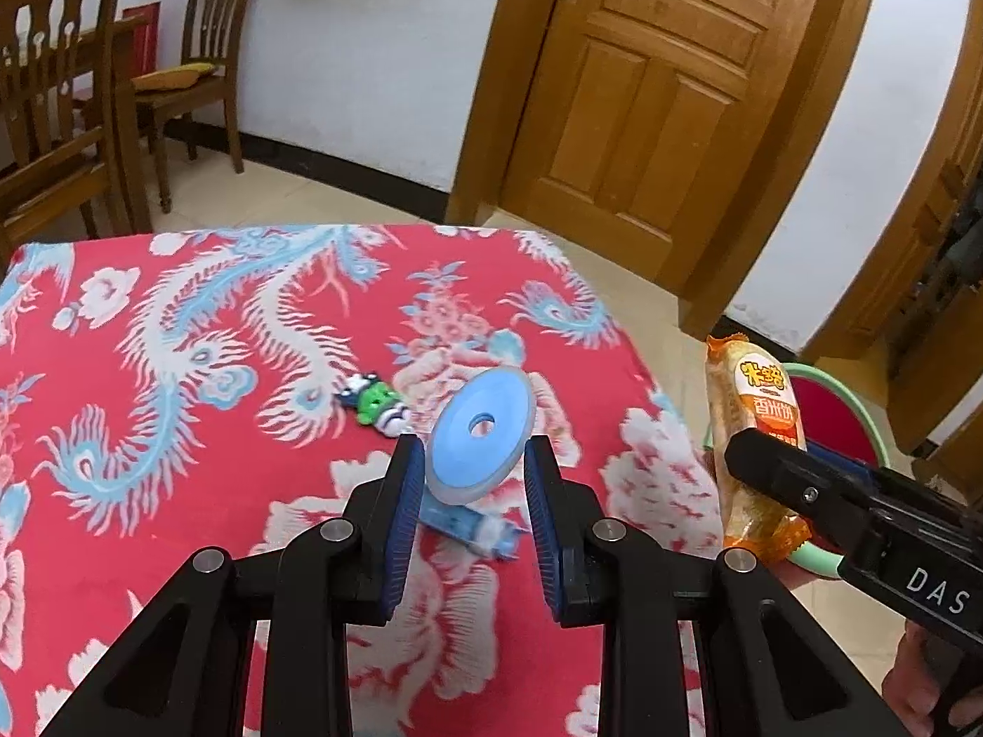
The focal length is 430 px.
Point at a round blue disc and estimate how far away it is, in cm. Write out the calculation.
Pixel: (481, 442)
Opposite edges: (442, 502), (518, 369)
Span in the image = √((518 − 442)² + (502 − 369)²) = 153 px
Actual span ≈ 5.0 cm
Depth = focal length × actual span ÷ span in the image = 430 × 5.0 ÷ 153 = 14.1 cm
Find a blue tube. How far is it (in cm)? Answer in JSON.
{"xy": [467, 526], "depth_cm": 19.7}
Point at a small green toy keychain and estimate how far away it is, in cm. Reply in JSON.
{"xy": [375, 407], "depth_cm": 22.8}
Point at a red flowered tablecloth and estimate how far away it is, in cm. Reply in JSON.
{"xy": [137, 453], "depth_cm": 18.0}
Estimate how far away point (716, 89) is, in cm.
105.3
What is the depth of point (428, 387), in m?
0.27
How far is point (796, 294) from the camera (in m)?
1.12
